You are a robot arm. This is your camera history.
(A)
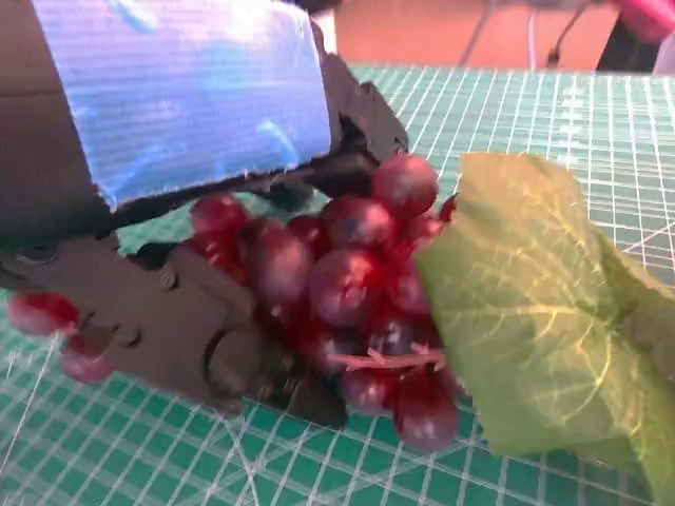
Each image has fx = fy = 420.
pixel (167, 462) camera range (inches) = 4.9
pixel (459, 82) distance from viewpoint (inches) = 10.5
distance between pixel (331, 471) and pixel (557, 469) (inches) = 2.4
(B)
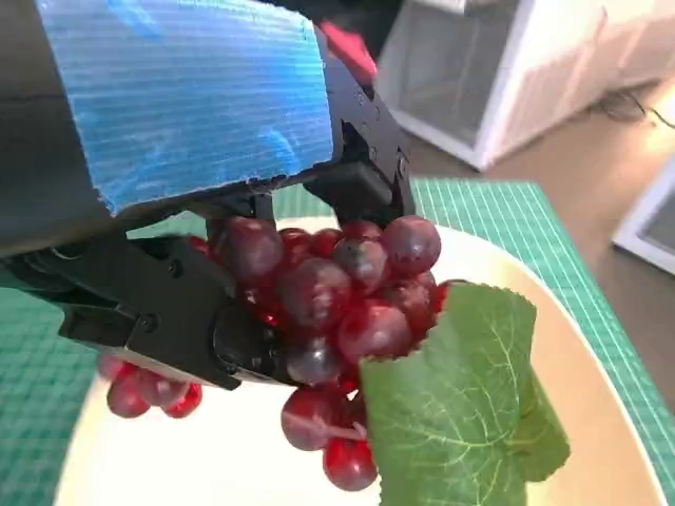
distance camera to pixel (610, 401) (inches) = 7.4
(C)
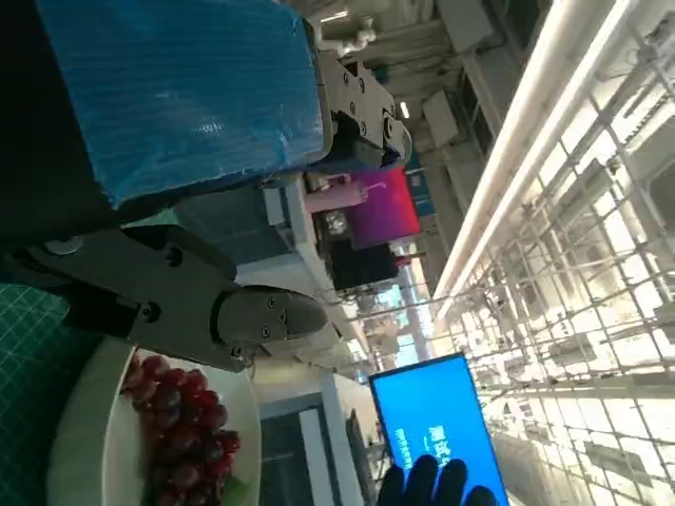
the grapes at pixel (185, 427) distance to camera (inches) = 12.4
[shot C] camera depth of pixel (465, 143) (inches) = 202.4
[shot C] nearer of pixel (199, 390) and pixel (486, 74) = pixel (199, 390)
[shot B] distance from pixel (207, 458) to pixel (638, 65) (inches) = 112.1
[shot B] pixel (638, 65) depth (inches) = 86.7
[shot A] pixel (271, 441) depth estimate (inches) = 4.9
